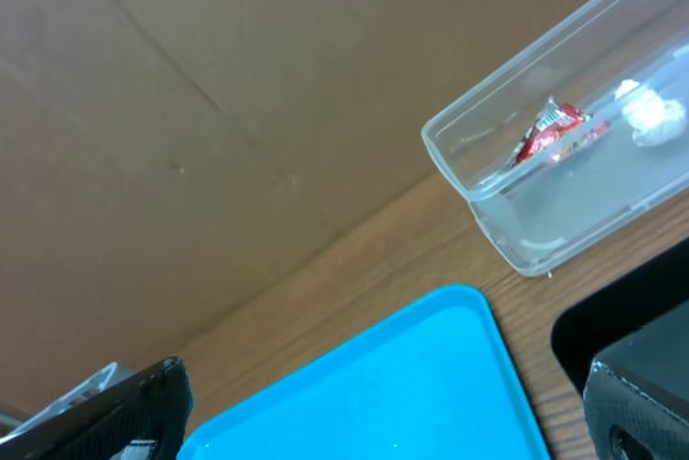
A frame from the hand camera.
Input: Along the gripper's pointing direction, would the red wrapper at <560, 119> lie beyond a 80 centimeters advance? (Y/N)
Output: N.
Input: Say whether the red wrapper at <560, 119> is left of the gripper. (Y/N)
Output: N.
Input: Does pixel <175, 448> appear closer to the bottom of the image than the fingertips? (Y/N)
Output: Y.
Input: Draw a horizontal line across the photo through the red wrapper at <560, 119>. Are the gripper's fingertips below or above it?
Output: Below.
